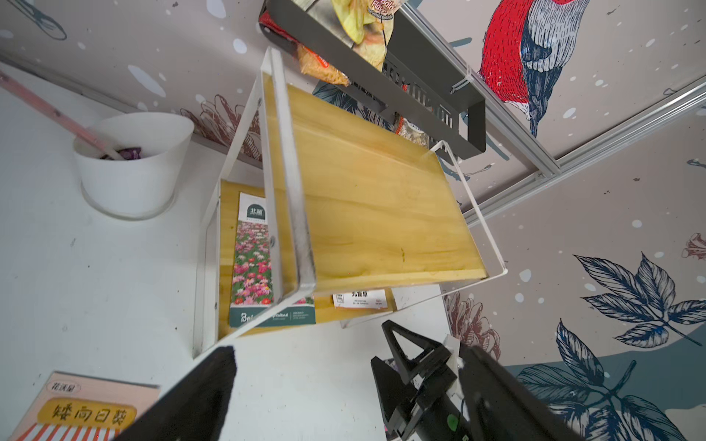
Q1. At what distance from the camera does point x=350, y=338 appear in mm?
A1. 549 millimetres.

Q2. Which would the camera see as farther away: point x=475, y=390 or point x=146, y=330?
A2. Point x=146, y=330.

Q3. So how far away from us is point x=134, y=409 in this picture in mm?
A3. 315 millimetres.

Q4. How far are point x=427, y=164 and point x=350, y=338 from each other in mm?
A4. 389 millimetres.

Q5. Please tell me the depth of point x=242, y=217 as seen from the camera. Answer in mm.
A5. 343 millimetres.

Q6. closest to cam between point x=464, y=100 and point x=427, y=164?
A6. Point x=427, y=164.

